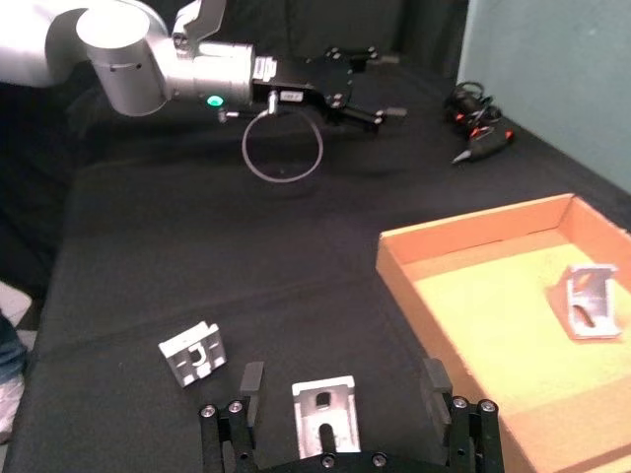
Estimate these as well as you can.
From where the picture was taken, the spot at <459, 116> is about 51.8 cm away.
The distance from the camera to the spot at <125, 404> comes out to 25.1 cm.
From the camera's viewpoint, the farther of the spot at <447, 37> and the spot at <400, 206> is the spot at <447, 37>.
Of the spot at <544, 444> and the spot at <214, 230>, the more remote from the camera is the spot at <214, 230>.
